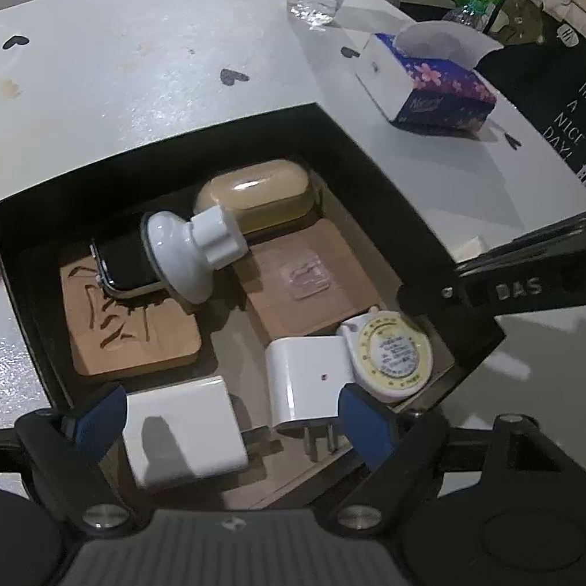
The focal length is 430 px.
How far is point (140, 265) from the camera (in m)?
0.20
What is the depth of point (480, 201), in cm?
32.5
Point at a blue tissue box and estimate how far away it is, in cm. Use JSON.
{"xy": [433, 92], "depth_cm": 31.2}
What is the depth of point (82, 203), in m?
0.20
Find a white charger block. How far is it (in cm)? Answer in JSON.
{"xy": [180, 435], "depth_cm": 17.5}
